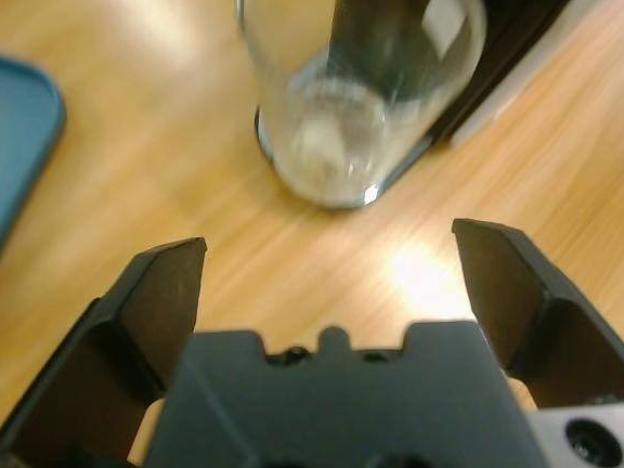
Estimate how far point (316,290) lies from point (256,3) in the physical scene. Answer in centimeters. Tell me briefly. Approximately 12.9 centimeters.
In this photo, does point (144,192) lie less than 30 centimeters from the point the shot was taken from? Yes.
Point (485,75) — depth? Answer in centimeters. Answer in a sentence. I'd say 13.6 centimeters.
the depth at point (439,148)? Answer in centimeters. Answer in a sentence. The depth is 21.1 centimeters.
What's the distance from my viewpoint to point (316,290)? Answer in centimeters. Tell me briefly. Around 18.1 centimeters.
